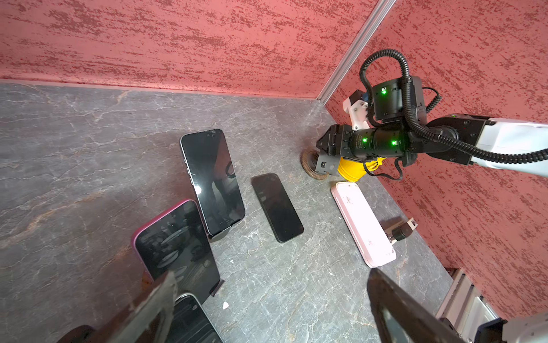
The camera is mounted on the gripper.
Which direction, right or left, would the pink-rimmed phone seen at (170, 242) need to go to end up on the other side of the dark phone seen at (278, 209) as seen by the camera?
right
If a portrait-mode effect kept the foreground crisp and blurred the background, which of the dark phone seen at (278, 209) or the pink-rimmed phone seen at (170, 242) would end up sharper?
the pink-rimmed phone
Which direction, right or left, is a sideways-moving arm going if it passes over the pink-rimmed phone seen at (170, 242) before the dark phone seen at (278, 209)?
right
